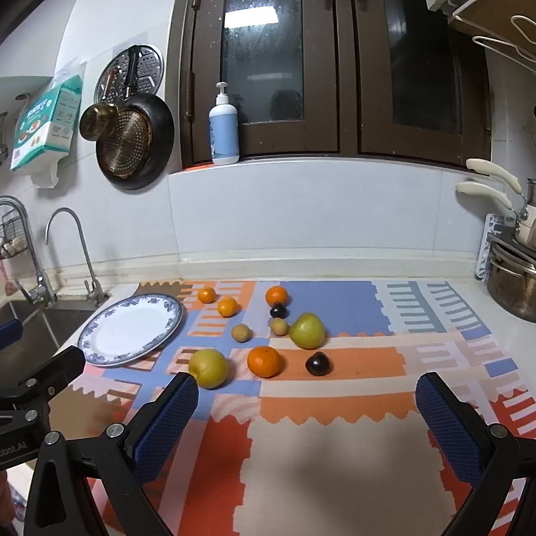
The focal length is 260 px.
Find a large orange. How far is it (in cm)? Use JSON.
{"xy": [263, 360], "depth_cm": 30.0}
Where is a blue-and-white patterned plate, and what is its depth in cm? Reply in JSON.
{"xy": [135, 326], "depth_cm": 39.8}
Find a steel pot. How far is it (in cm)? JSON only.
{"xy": [523, 291], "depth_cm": 38.1}
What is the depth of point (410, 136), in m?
0.481
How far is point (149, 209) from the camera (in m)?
0.500
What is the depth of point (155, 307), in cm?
44.9
